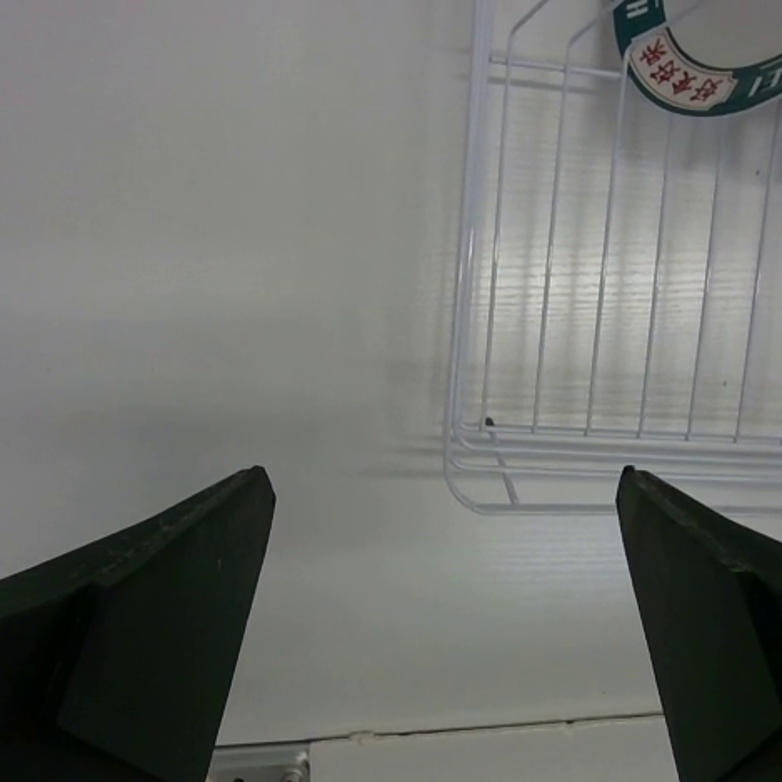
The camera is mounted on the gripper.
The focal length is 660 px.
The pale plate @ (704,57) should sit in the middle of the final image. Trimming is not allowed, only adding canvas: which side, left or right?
right

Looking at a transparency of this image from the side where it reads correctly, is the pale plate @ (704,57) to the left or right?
right

